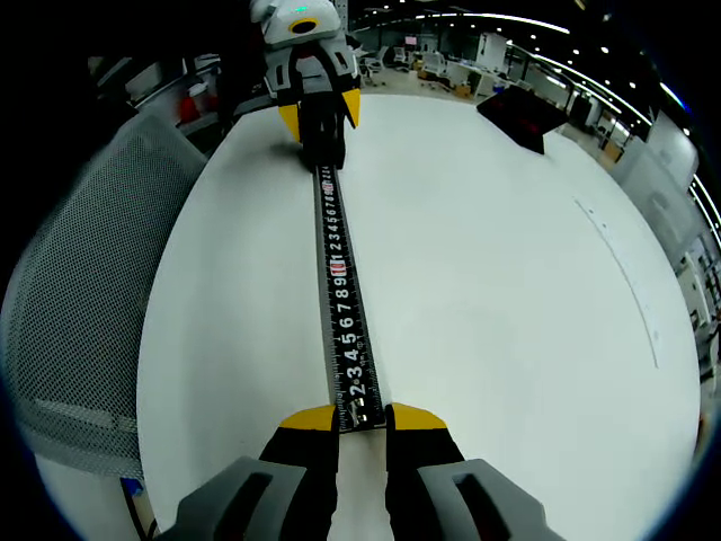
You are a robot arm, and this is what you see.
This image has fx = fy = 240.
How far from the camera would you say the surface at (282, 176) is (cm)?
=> Approximately 23.8 centimeters
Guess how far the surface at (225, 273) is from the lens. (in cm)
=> Approximately 16.5 centimeters
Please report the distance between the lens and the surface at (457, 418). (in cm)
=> Approximately 11.9 centimeters
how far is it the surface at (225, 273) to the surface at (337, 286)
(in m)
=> Approximately 0.091 meters
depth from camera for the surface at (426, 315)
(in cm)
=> Approximately 15.2 centimeters
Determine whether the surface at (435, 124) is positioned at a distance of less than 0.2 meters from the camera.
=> No
